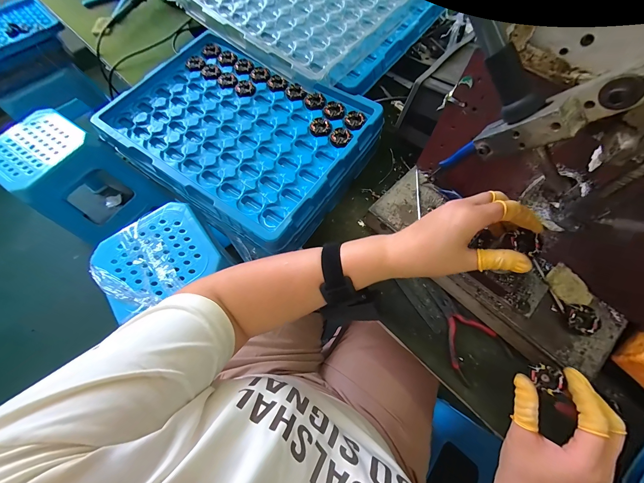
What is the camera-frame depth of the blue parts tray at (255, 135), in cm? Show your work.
Edge pixels: (161, 64), (331, 210)
Actual span parallel to the image plane ~ 35.8 cm
Apparent span = sqrt((331 - 161)**2 + (210 - 64)**2) = 224 px
Focal length ~ 270 px
Depth = focal length * actual span / apparent span = 270 * 35.8 / 224 = 43.2 cm
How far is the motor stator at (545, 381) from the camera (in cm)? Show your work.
Edge pixels: (530, 378), (565, 378)
Actual span parallel to the image plane ~ 3.5 cm
Apparent span = 565 - 530 = 35 px
Depth = focal length * actual span / apparent span = 270 * 3.5 / 35 = 27.0 cm
